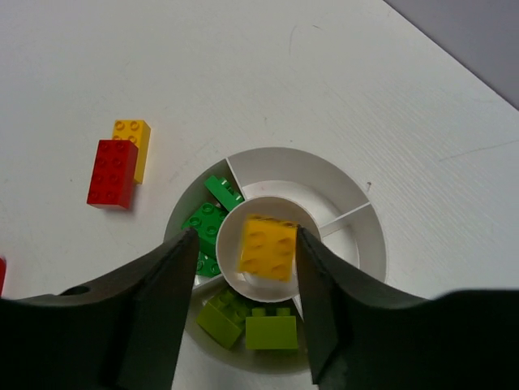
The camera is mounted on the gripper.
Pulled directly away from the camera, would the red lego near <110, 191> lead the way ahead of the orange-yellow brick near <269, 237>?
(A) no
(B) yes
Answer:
B
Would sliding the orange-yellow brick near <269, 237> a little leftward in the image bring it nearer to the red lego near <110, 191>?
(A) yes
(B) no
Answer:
A
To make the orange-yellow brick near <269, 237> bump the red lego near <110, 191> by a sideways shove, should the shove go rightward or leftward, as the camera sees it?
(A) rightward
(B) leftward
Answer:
B
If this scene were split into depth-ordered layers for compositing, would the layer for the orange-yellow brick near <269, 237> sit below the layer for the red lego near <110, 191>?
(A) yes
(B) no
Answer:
B
